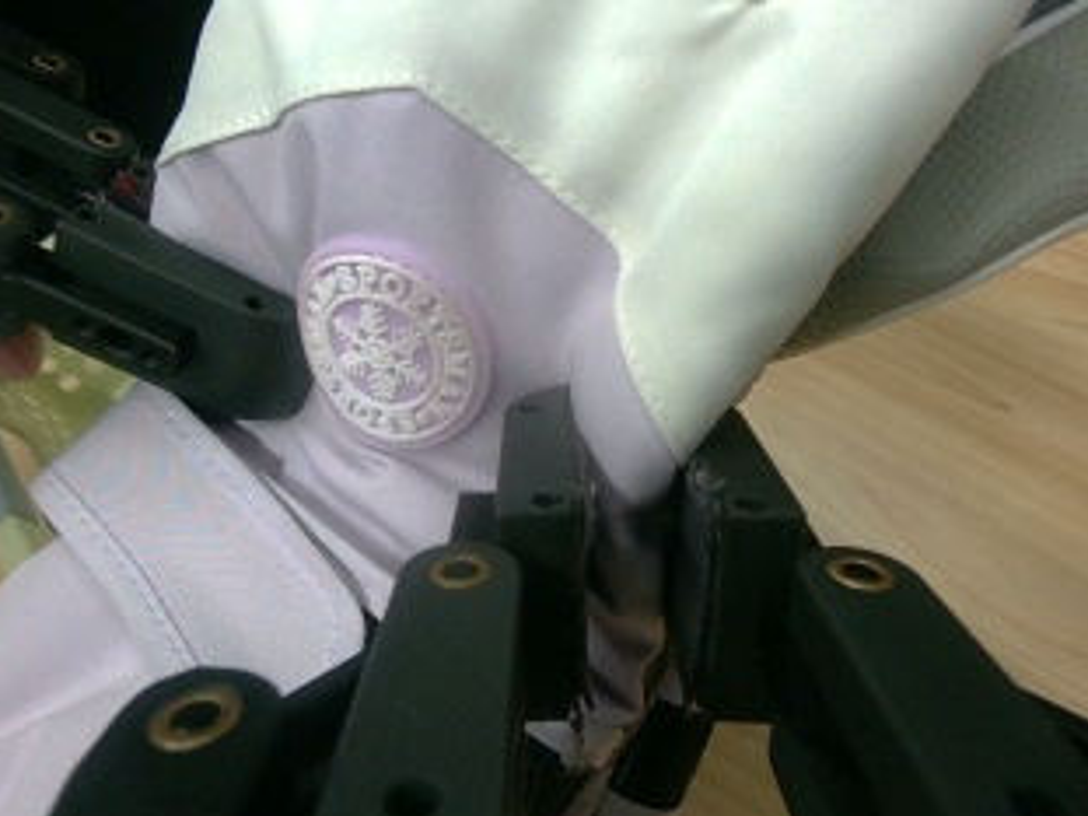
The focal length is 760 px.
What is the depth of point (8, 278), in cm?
11.2
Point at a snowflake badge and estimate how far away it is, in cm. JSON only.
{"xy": [386, 334], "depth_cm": 9.7}
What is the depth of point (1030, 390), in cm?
28.1
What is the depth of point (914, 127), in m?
0.07
